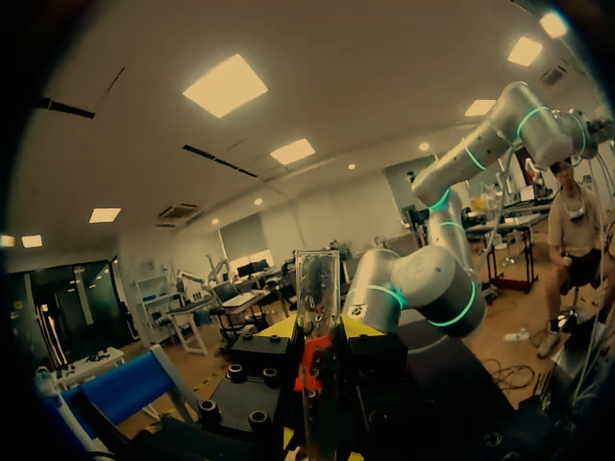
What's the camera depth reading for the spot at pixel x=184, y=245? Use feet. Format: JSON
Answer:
{"result_ft": 15.6}
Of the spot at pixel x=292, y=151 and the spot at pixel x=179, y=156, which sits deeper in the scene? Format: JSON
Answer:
{"result": "spot at pixel x=292, y=151"}
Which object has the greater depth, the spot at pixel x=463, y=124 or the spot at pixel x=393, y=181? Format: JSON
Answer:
{"result": "spot at pixel x=393, y=181"}
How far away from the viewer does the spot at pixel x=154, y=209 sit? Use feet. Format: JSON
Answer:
{"result_ft": 9.4}
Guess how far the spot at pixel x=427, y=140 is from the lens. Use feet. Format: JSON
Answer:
{"result_ft": 11.8}
